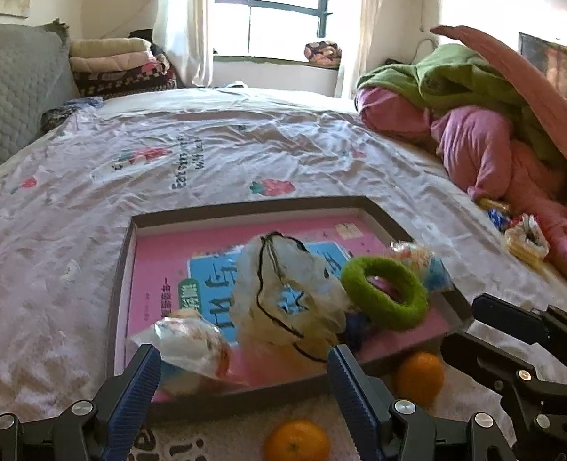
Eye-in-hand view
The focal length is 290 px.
Of pixel (88, 135) and the dark-rimmed tray at (120, 279), which has the smaller depth? Tell me briefly. -> Looks like the dark-rimmed tray at (120, 279).
Which is closest to the camera between pixel (415, 376) and the wrapped snack at (186, 345)? Answer in a sentence. -> It looks like the wrapped snack at (186, 345) is nearer.
How far from the camera would you say pixel (236, 404) is (centimeters)? Tell me briefly. -> Looks like 15.3 cm.
Who's closer to the camera, pixel (101, 294) or pixel (294, 204)? Tell me briefly. -> Pixel (101, 294), it seems.
pixel (387, 292) or pixel (271, 438) nearer to camera
Answer in a sentence. -> Pixel (271, 438) sits closer.
How much distance lies between the dark-rimmed tray at (120, 279) and the wrapped snack at (186, 345), point to point (centimeters)? Tell me briefly. -> 12.5 cm
